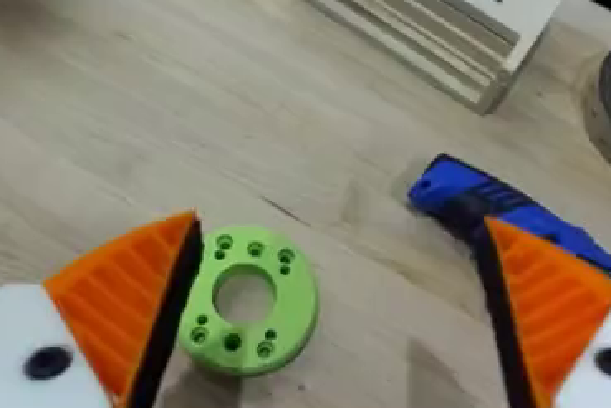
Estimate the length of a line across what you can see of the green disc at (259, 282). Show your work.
Physical span ≈ 8.6 cm
Opposite edges: (233, 373), (274, 233)
Span in the image = √((274 - 233)² + (373 - 233)²) = 146 px
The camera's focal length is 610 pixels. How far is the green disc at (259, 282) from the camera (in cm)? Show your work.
Distance from the camera = focal length · physical span / span in the image = 610 · 8.6 / 146 = 35.9 cm
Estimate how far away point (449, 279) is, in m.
0.398
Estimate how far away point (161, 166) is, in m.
0.399
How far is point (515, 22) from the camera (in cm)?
42.6
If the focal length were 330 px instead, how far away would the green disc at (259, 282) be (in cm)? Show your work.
Distance from the camera = focal length · physical span / span in the image = 330 · 8.6 / 146 = 19.4 cm
